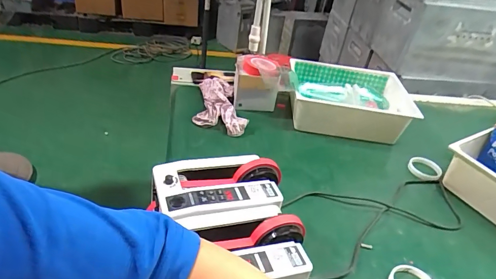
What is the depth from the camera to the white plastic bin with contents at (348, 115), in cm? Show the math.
Edges: (290, 98), (424, 116)
True span across the view ~ 43.6 cm
Span in pixels = sqrt((424 - 290)**2 + (116 - 98)**2) = 135 px
Focal length ~ 350 px
Distance = focal length * true span / span in pixels = 350 * 43.6 / 135 = 113.0 cm
